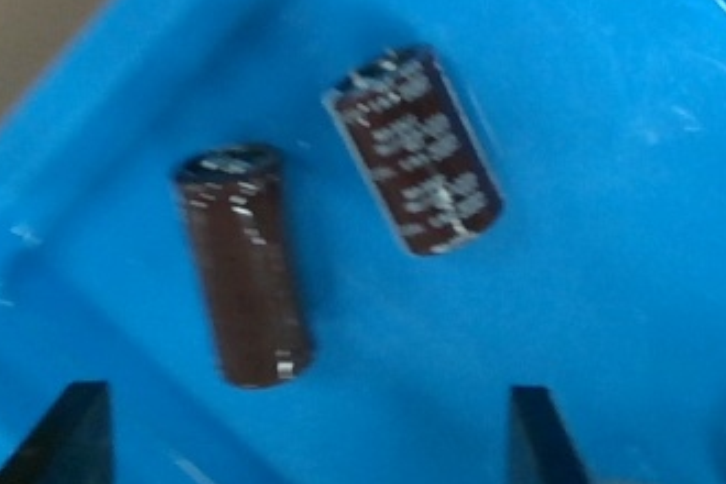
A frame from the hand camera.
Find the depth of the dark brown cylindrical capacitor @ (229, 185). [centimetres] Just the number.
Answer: 21.4
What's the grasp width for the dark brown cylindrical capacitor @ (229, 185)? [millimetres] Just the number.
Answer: 23
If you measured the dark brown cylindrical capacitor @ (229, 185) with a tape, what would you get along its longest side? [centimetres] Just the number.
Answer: 6.6
